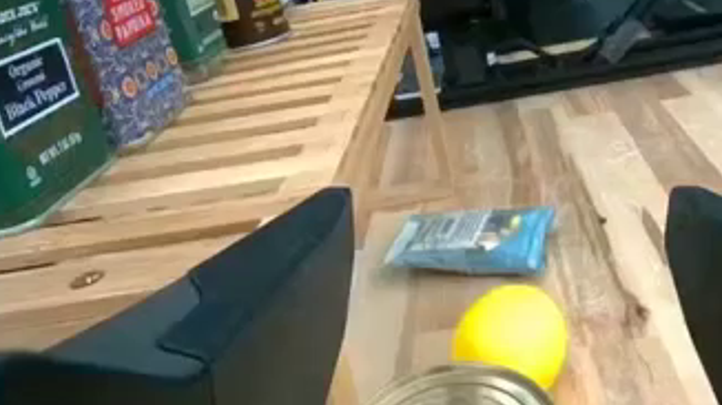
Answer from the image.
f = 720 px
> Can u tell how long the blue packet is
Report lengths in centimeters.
10.1 centimetres.
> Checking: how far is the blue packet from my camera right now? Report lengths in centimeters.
45.9 centimetres.
